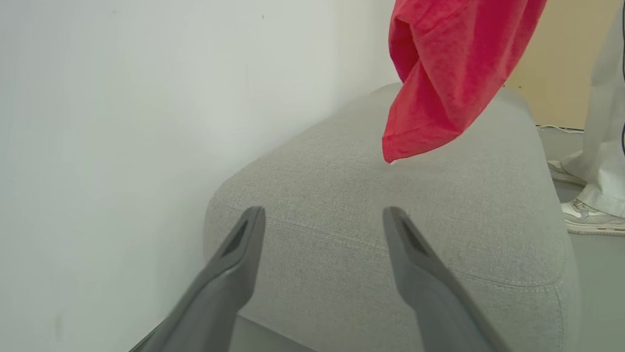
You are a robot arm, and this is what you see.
Of pixel [577, 141] and pixel [459, 179], which lies nearer to the camera?
a. pixel [459, 179] b. pixel [577, 141]
Answer: a
What's the distance from my viewpoint to pixel [479, 32]?
a. 106.6 centimetres b. 55.2 centimetres c. 14.8 centimetres d. 28.6 centimetres
Answer: d
So how far is pixel [577, 141] from pixel [240, 261]?
a. 182.2 centimetres b. 106.1 centimetres c. 36.0 centimetres d. 61.8 centimetres
Answer: a
